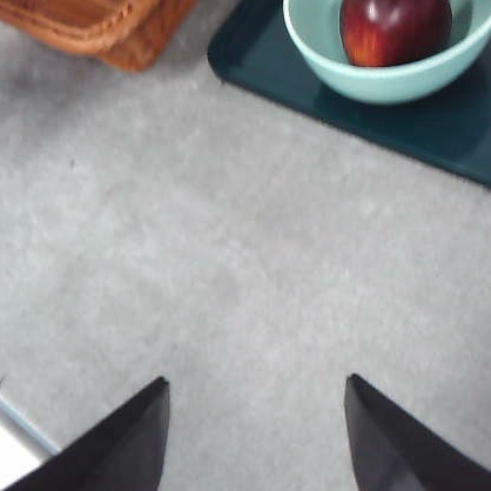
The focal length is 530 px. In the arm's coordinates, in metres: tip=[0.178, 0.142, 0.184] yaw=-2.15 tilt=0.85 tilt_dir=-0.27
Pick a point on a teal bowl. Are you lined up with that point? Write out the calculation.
Teal bowl: pixel (311, 6)
Going straight down, the gripper lands at: (357, 457)
Error right in the picture ≈ -0.004 m
Error up in the picture ≈ 0.257 m
Picture right, in the arm's axes = (cos(yaw), sin(yaw)) = (cos(-2.15), sin(-2.15)) = (-0.547, -0.837)
Picture up, in the arm's axes = (-sin(yaw), cos(yaw)) = (0.837, -0.547)
Move = error right × picture right + error up × picture up = -0.004 × (-0.547, -0.837) + 0.257 × (0.837, -0.547) = (0.217, -0.137) m
Target = tip + move = (0.178, 0.142) + (0.217, -0.137) = (0.395, 0.005) m
Length of the move = √(0.217² + (-0.137)²) = 0.257 m
Lined up (within 0.02 m)? 0.257 ≥ 0.02, so no
